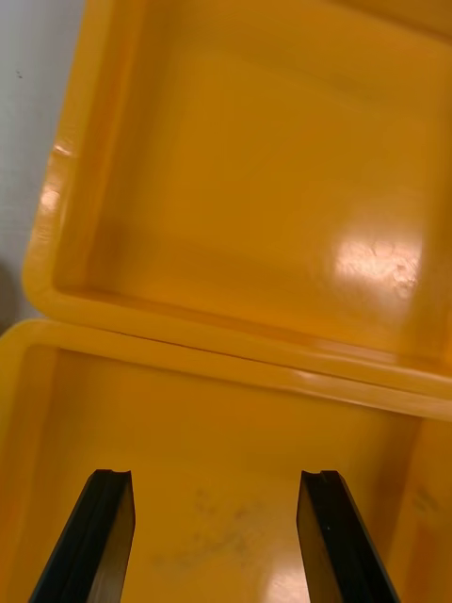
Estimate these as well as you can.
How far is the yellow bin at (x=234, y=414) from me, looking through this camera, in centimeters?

29.2 cm

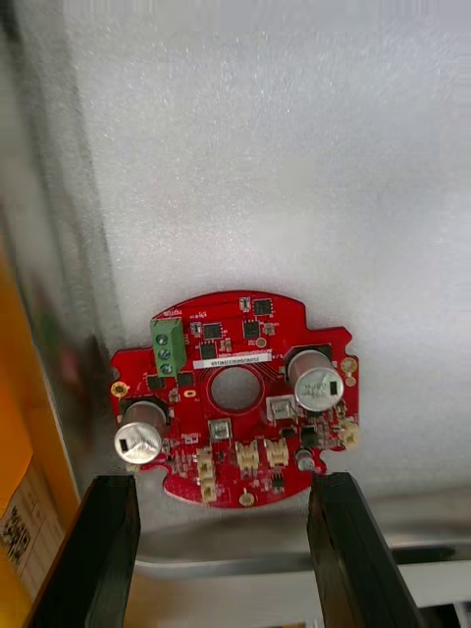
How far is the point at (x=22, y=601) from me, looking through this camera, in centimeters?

12.0 cm

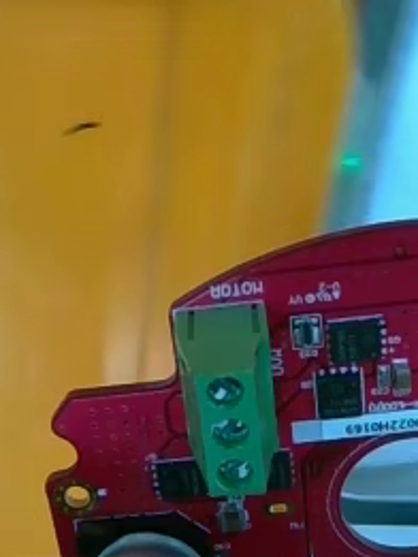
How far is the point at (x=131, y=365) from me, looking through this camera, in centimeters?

23.9 cm

